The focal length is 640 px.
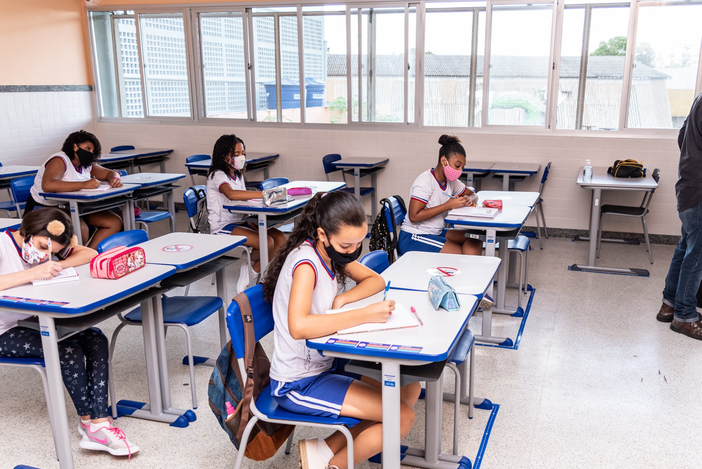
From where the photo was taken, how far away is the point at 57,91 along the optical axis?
860 cm

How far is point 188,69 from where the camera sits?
28.3 feet

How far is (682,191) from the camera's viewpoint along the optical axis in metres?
3.96

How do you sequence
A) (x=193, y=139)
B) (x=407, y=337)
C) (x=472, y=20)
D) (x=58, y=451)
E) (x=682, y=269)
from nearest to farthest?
(x=407, y=337), (x=58, y=451), (x=682, y=269), (x=472, y=20), (x=193, y=139)

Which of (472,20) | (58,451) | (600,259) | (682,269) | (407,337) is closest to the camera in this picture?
(407,337)

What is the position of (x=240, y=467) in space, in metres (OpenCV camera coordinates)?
(-0.41, 0.87, 2.37)

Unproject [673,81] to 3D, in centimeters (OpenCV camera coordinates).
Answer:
(347, -165, 667)

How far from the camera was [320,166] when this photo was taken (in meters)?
8.22

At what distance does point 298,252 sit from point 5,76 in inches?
280

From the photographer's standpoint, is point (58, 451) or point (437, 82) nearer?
point (58, 451)

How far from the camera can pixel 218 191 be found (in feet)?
16.5

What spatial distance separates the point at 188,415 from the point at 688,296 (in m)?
3.23

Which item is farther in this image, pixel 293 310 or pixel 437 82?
pixel 437 82

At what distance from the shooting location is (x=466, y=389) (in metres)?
3.32

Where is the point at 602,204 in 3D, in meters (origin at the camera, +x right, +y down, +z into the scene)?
(2.81, -0.34, 6.93)

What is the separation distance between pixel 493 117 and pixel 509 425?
16.5 ft

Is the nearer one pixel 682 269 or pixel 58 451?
pixel 58 451

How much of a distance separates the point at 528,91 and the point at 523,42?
54 centimetres

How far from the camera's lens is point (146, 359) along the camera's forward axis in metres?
3.08

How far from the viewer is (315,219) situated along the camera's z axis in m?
2.29

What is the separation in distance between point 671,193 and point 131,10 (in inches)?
281

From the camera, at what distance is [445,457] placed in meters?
2.74

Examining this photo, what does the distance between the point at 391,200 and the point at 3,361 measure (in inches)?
102
